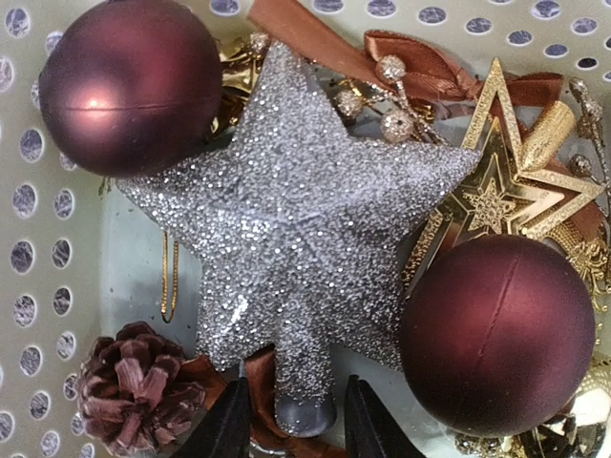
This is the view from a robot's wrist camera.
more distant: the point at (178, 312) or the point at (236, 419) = point at (178, 312)
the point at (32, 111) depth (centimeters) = 6.3
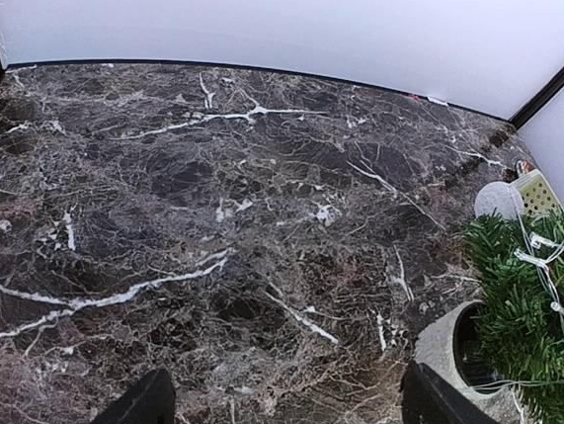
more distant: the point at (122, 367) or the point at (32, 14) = point at (32, 14)
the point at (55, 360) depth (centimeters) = 21.3
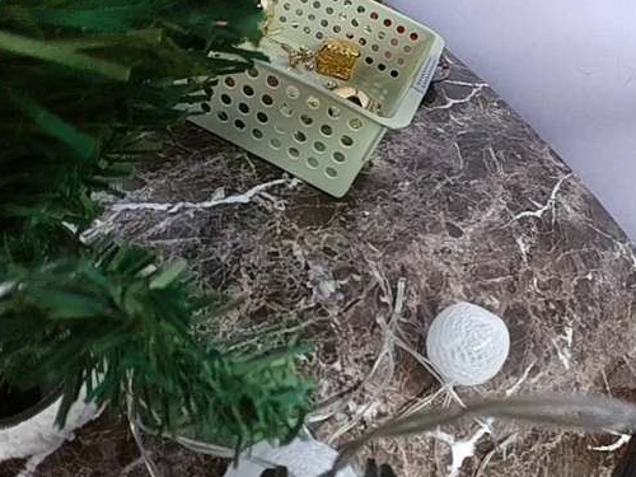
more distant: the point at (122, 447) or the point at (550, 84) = point at (550, 84)
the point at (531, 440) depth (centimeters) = 24.9
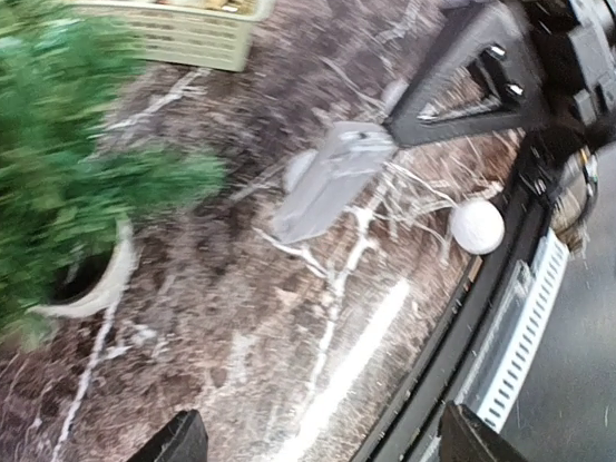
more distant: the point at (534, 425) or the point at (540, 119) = point at (534, 425)
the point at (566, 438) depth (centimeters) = 32.3
